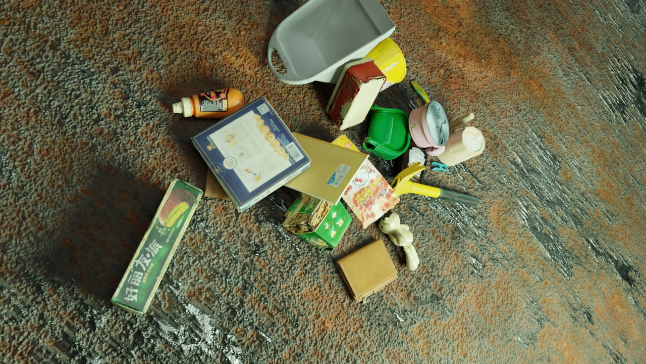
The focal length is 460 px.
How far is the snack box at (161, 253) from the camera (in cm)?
85.2
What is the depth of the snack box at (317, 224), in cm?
102.1
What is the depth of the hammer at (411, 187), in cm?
119.6
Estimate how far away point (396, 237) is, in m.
1.09
